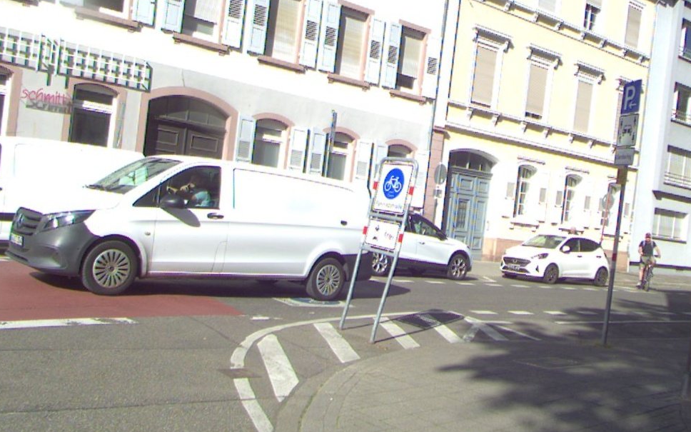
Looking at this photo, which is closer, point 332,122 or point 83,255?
point 83,255

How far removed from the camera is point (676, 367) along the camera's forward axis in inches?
309

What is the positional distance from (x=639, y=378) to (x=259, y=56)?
49.0ft

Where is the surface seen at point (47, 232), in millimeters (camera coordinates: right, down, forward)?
(-3787, 199, 9193)

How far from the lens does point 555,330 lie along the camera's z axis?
11.4m

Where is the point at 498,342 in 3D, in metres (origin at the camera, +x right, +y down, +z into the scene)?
(2.11, 1.67, 9.57)

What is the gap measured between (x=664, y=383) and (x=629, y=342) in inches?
142

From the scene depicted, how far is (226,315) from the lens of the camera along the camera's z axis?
880 cm

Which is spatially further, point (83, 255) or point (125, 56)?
point (125, 56)

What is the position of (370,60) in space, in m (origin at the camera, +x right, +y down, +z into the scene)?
(0.79, -4.60, 21.64)

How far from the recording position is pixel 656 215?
31.2 m

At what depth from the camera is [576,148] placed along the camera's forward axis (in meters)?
27.6

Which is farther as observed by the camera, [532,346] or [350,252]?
[350,252]

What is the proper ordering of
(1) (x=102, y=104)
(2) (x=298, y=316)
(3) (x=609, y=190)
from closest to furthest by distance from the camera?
1. (2) (x=298, y=316)
2. (1) (x=102, y=104)
3. (3) (x=609, y=190)

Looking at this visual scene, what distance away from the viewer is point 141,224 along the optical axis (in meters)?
9.06

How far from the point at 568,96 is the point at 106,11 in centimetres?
1741

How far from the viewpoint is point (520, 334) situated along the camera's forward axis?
10445mm

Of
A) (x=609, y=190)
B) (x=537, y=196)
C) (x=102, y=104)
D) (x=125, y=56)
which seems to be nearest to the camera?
(x=125, y=56)

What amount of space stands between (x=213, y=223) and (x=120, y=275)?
4.63 ft

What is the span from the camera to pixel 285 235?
34.2 ft

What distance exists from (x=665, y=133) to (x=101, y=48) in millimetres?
23905

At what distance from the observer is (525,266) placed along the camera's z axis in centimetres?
2018

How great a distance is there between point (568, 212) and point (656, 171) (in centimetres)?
536
